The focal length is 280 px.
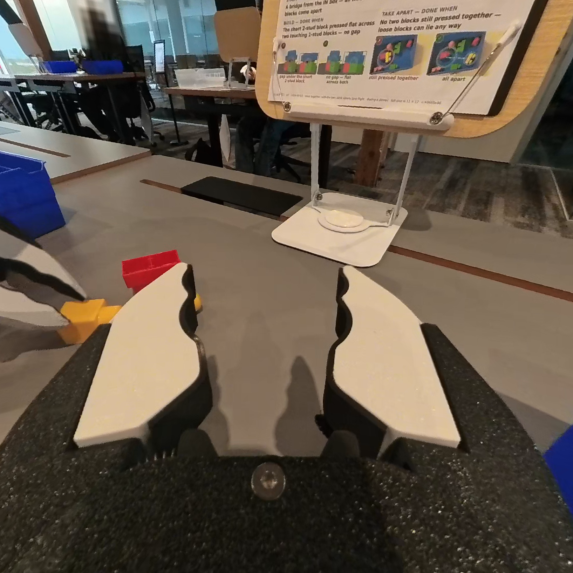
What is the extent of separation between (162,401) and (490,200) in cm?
287.9

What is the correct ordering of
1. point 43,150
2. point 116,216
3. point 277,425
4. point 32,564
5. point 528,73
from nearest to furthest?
1. point 32,564
2. point 277,425
3. point 528,73
4. point 116,216
5. point 43,150

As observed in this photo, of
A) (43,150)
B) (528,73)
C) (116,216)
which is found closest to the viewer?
(528,73)

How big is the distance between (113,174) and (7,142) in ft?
1.96

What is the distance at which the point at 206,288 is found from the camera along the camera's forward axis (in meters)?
0.34

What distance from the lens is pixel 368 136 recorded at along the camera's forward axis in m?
2.32

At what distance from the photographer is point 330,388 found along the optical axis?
73 millimetres

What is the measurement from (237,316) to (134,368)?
238 millimetres

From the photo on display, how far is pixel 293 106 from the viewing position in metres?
0.39

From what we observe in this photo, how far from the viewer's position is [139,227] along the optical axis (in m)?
0.46

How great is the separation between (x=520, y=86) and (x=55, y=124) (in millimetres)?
5374

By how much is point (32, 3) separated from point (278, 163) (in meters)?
4.29

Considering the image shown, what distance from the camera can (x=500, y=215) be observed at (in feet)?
7.02

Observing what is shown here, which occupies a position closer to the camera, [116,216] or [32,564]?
[32,564]

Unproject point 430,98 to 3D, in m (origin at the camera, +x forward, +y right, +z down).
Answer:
(0.330, 0.159, -0.210)

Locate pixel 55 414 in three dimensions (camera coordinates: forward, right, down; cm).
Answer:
(5.9, -5.2, 2.8)

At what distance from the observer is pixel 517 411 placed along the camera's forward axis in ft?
0.78

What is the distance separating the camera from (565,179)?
2.68m

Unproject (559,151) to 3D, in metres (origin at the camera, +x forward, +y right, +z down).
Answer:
(3.184, 2.837, -1.414)

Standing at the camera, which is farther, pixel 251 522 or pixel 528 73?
pixel 528 73

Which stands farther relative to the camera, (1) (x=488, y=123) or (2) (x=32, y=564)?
(1) (x=488, y=123)

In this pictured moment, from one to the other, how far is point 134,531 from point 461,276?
41.7 cm

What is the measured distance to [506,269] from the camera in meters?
0.39
